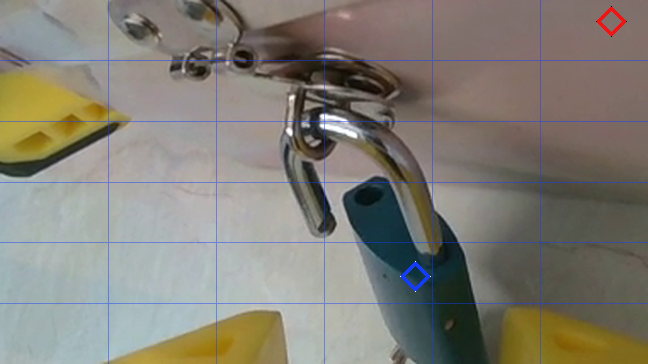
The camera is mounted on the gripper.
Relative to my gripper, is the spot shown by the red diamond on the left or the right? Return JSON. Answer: {"value": "right"}
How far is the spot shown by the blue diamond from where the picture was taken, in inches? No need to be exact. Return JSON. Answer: {"value_in": 3}
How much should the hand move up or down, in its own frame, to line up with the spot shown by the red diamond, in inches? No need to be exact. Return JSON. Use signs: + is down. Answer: {"down_in": -2}
